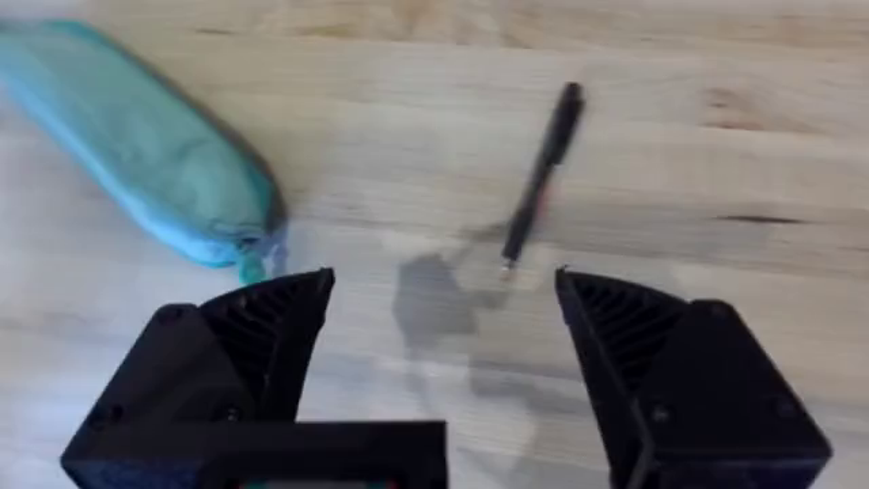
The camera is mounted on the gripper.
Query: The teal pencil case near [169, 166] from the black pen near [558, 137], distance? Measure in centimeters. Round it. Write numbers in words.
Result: Twenty-five centimetres
